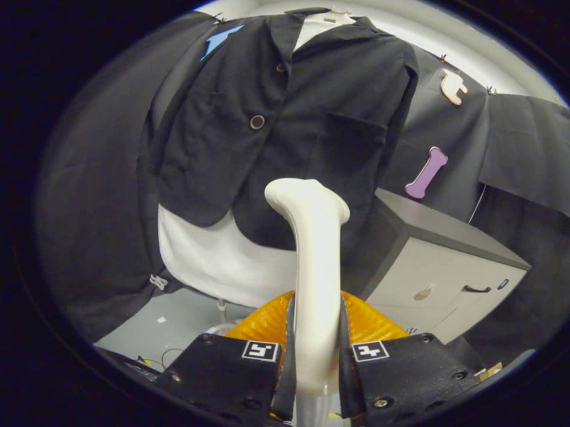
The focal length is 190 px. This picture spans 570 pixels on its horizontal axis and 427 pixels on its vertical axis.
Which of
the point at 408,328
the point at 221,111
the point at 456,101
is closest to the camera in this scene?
the point at 221,111

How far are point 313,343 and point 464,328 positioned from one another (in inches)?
23.46

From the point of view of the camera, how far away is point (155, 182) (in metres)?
0.292

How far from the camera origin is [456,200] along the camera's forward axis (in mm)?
701

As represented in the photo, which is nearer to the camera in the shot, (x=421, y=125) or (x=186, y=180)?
(x=186, y=180)

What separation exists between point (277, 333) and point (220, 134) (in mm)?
280

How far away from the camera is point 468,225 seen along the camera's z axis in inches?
17.89

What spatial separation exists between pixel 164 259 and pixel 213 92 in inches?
13.85

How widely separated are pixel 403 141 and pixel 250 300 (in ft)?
2.721

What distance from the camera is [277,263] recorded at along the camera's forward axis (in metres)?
0.308

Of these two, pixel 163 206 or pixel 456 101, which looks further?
pixel 456 101

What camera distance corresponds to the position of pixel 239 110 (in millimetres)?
242

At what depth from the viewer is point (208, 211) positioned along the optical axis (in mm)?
279

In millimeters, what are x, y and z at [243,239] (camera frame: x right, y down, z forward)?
(-66, 45, 298)

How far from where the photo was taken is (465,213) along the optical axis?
69.5 cm

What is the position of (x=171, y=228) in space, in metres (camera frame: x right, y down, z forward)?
(-0.204, 0.026, 0.302)

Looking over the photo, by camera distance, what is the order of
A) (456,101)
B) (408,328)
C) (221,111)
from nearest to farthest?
(221,111), (408,328), (456,101)

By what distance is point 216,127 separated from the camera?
0.825 feet

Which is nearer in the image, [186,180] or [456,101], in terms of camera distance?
[186,180]

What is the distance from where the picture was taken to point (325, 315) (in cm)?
9.8

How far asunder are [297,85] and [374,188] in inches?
8.93

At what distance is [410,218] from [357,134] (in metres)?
0.153

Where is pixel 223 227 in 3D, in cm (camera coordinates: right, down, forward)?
(-9.7, 2.4, 29.5)
